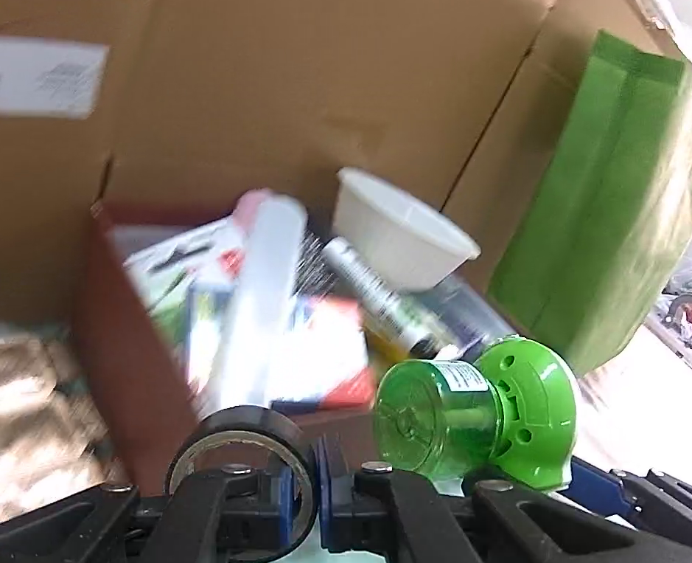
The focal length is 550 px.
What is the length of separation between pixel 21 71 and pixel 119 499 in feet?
0.757

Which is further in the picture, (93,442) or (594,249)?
(594,249)

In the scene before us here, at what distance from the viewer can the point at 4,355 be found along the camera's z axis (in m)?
0.261

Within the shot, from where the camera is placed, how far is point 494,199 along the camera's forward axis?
548mm

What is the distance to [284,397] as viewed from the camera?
224 mm

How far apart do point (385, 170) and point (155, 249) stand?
213 mm

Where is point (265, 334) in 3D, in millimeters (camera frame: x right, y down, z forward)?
(-34, 22, 230)

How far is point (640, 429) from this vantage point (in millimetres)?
603

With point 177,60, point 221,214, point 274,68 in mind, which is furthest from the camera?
point 221,214

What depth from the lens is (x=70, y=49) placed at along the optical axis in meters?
0.232

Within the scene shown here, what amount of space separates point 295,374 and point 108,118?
0.171 metres

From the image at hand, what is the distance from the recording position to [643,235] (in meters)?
0.457

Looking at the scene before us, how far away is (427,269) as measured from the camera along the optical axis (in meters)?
0.351

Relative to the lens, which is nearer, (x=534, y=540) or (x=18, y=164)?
(x=534, y=540)

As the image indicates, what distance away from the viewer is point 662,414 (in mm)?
685

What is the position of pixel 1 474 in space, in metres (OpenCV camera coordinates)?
(-0.162, 0.089, 0.211)

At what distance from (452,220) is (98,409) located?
0.374 m

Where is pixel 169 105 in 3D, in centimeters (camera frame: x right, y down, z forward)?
(-9.8, -10.0, 28.7)

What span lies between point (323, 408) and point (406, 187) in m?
0.272

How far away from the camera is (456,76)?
1.347ft

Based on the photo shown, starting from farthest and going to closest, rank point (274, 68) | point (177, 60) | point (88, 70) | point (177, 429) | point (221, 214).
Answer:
1. point (221, 214)
2. point (274, 68)
3. point (177, 60)
4. point (88, 70)
5. point (177, 429)

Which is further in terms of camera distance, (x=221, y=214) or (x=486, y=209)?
(x=486, y=209)

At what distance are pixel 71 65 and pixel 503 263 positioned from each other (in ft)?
1.376
